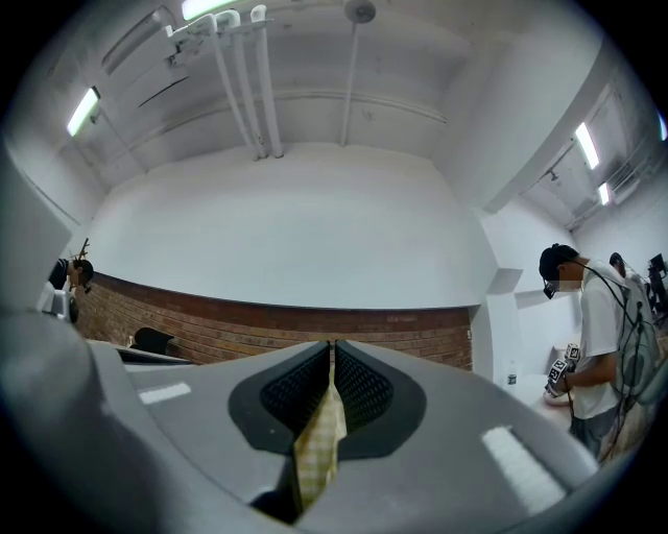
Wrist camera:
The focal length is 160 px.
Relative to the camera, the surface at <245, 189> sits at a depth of 1.13 meters.
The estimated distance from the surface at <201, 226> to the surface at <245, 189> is 0.46 meters.
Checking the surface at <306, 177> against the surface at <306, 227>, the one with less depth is the surface at <306, 227>.
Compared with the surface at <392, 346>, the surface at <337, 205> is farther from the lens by 0.21 meters.
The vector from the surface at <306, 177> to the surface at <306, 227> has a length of 0.52 meters.
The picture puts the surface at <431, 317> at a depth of 0.96 meters.
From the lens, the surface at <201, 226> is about 0.97 meters away.
